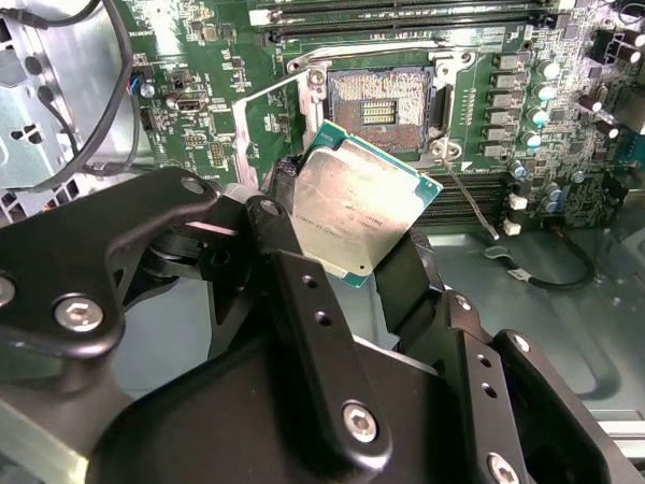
Q: How much distance separates the camera from the point at column 355, row 131?
A: around 25.5 centimeters
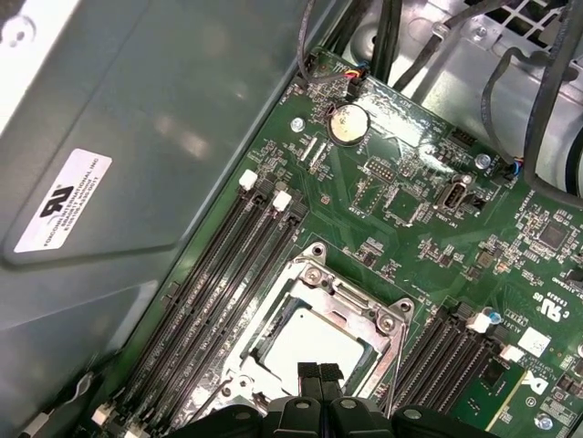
Q: How much distance separates the camera from the point at column 307, row 322?
A: around 18.9 centimeters
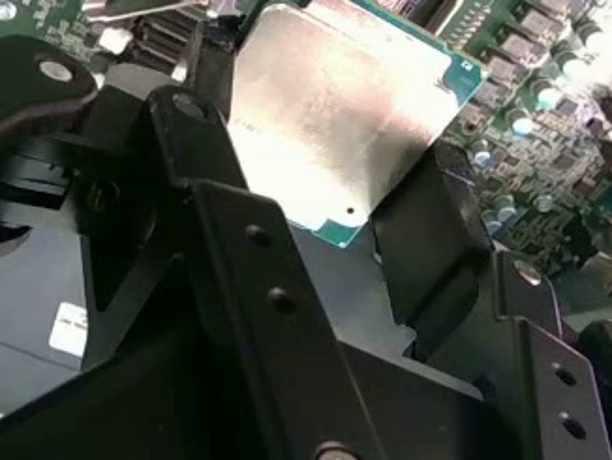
Q: How much distance separates the camera from the point at column 331, row 94?
A: around 14.2 centimeters
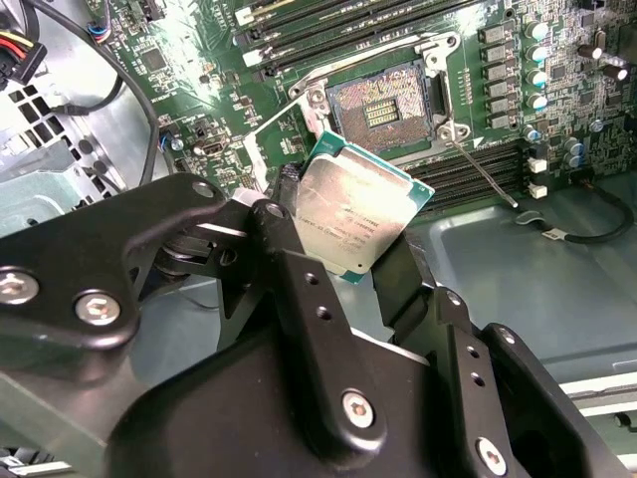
Q: How much distance separates the camera from the point at column 523, row 69?
A: around 23.1 centimeters
